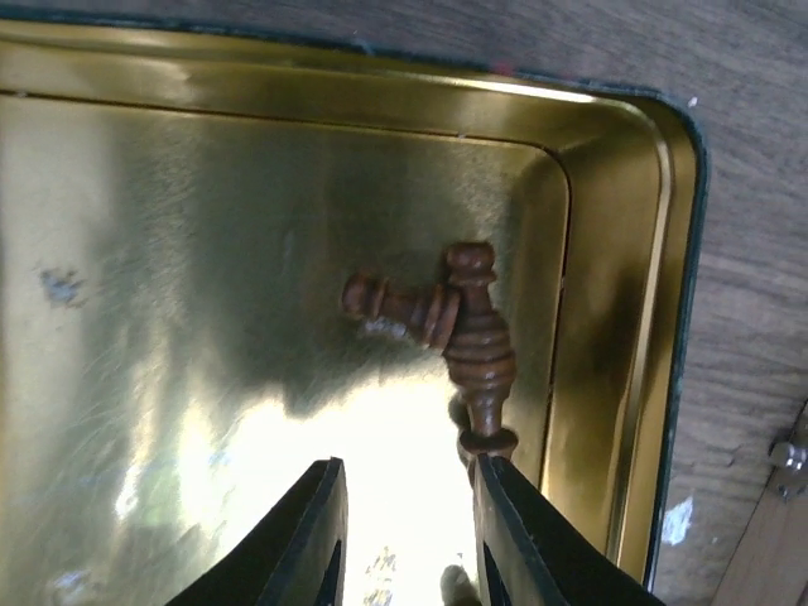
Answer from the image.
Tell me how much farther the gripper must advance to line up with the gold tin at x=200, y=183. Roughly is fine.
5 centimetres.
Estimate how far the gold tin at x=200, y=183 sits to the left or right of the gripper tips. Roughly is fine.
Left: 5 centimetres.
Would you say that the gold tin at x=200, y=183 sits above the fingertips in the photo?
Yes.
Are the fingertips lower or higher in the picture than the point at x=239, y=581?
Higher.
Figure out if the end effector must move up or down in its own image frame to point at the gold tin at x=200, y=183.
Up.
